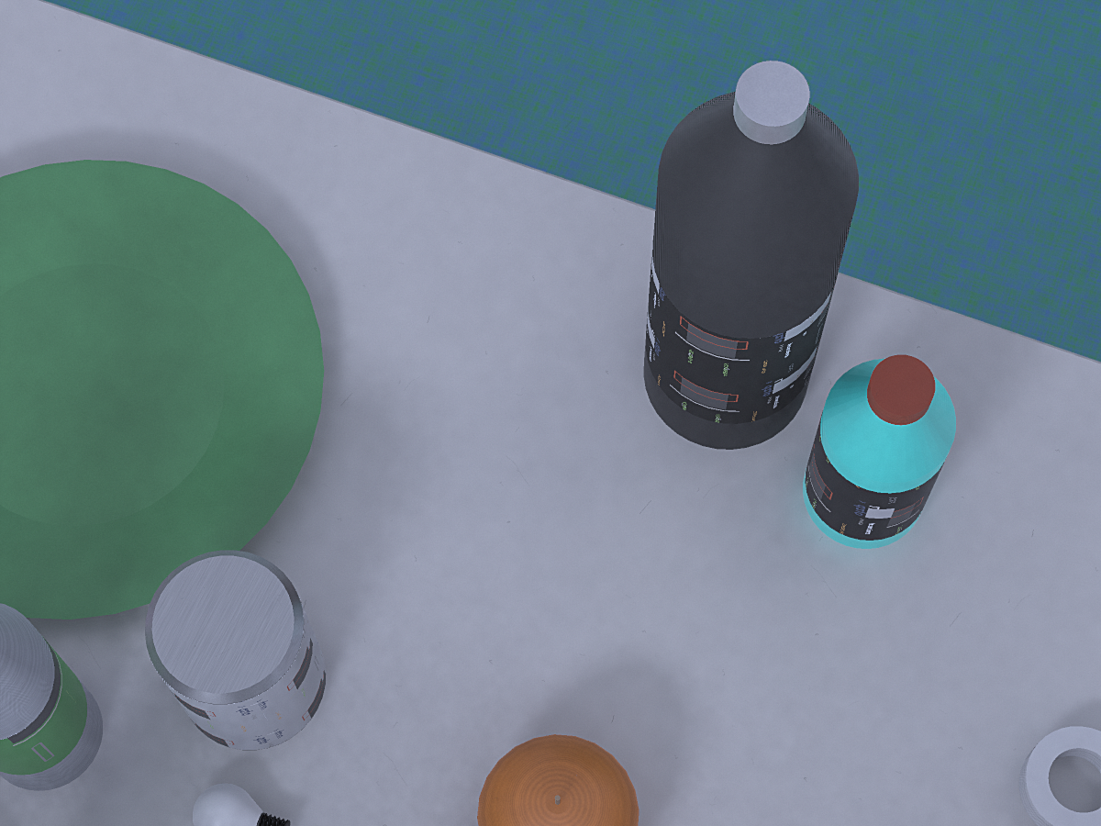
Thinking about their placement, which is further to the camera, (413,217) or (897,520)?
(413,217)

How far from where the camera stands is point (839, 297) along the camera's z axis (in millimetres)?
1241

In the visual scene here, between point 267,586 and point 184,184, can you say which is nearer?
point 267,586

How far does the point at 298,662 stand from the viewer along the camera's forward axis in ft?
3.531

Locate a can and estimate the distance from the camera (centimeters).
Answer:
(236,649), 106.3 centimeters

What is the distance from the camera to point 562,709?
3.819ft

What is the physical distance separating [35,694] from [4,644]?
1.41 inches

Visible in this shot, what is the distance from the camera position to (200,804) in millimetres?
1123

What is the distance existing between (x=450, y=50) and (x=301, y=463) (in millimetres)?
893

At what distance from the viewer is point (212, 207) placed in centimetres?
124.3

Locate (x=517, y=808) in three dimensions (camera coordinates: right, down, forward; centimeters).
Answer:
(-1.6, 18.5, 107.9)

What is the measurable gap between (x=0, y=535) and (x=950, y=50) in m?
1.101

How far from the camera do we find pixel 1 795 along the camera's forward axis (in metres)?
1.152

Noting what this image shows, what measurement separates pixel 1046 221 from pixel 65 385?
1.004 metres

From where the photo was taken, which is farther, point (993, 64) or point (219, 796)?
point (993, 64)

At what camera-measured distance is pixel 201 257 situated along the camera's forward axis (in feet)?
4.072

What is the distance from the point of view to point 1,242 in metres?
1.245

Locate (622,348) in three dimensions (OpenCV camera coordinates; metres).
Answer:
(0.039, -0.035, 1.232)
